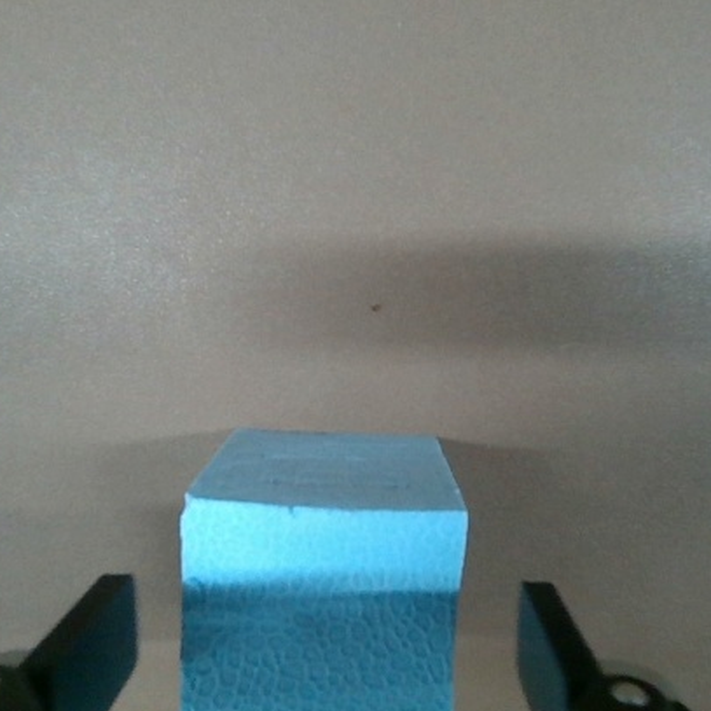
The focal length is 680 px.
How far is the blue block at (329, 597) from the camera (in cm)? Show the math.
Real span ≈ 5.6 cm
Endpoints: (183, 592), (459, 602)
Span in pixels = √((459 − 183)² + (602 − 592)²) = 276 px
Depth = focal length × real span / span in pixels = 680 × 5.6 / 276 = 13.8 cm
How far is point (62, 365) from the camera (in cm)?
19.1
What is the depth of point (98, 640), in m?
0.13
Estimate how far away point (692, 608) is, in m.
0.21
